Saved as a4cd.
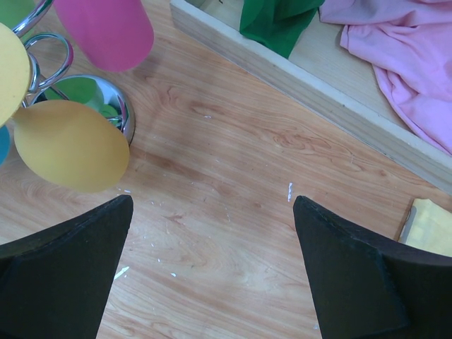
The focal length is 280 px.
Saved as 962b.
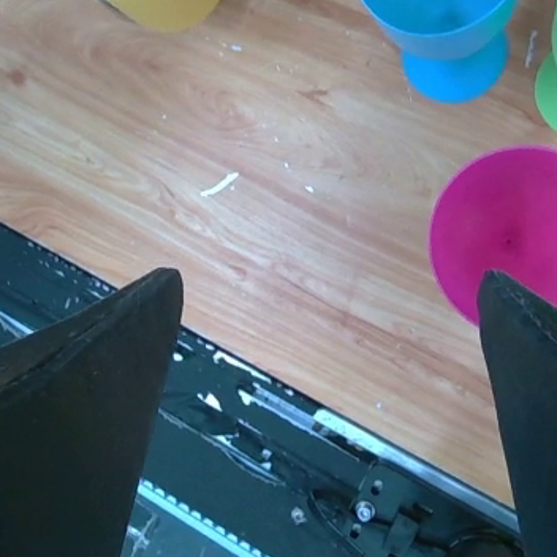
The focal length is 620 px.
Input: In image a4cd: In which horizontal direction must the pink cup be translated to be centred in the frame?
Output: right
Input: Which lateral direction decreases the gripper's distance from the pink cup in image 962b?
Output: right
